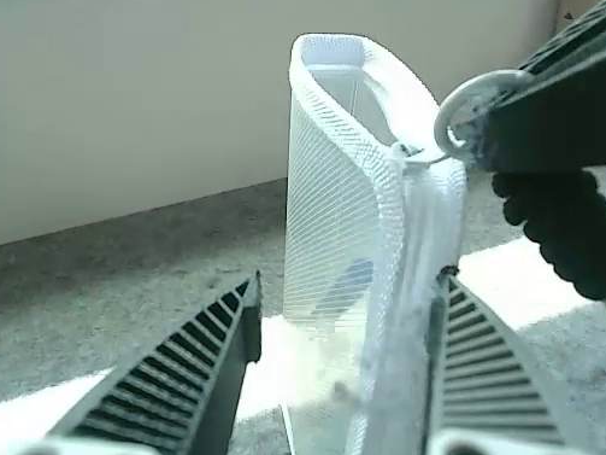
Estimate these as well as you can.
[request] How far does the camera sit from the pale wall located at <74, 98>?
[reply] 0.44 meters
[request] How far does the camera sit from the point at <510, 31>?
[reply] 0.61 meters
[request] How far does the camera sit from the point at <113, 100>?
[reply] 0.45 meters
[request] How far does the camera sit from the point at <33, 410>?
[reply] 0.32 meters
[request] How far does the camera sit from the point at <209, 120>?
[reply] 0.50 meters
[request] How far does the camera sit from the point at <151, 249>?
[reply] 0.45 meters
